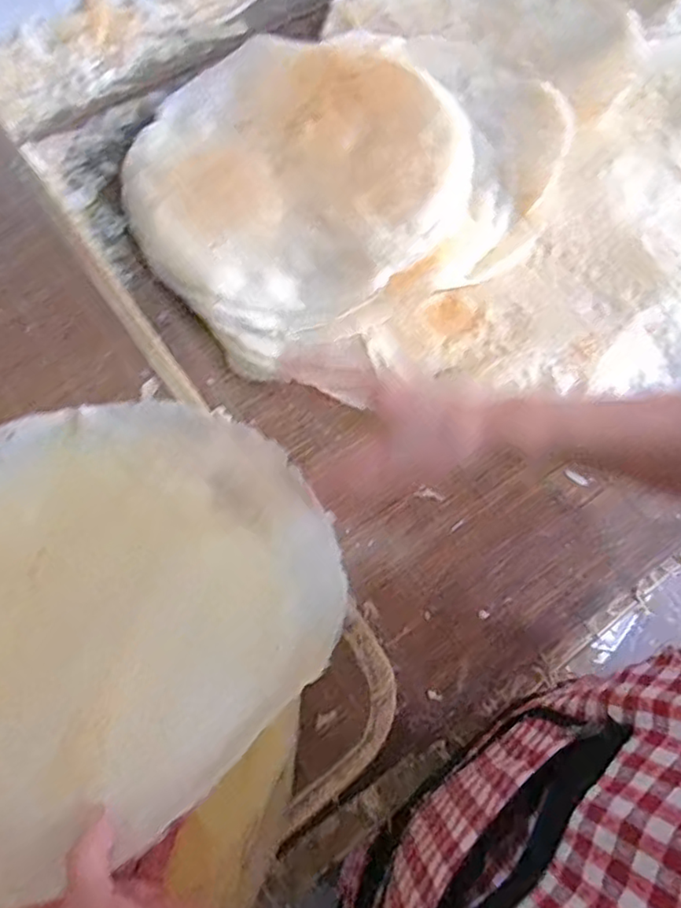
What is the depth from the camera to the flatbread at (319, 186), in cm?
62.9
